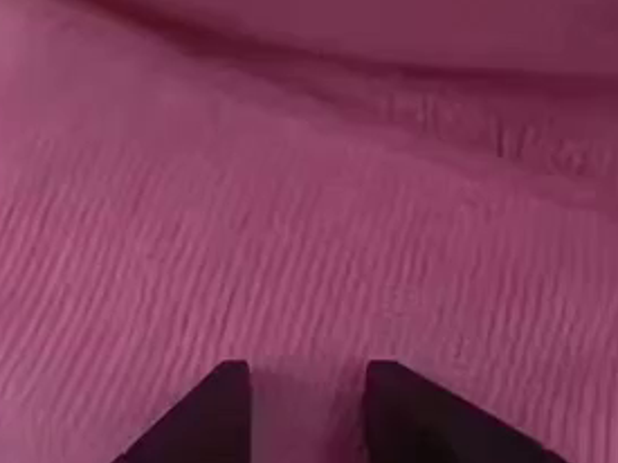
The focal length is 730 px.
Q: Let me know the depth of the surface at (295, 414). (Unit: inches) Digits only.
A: 4.3
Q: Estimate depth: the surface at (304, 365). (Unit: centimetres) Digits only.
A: 11.2
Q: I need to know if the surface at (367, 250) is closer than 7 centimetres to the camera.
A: no
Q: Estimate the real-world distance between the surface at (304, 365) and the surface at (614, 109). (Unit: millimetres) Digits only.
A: 69
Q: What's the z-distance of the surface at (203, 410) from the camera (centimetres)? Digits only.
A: 8.5
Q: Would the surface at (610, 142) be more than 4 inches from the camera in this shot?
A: yes
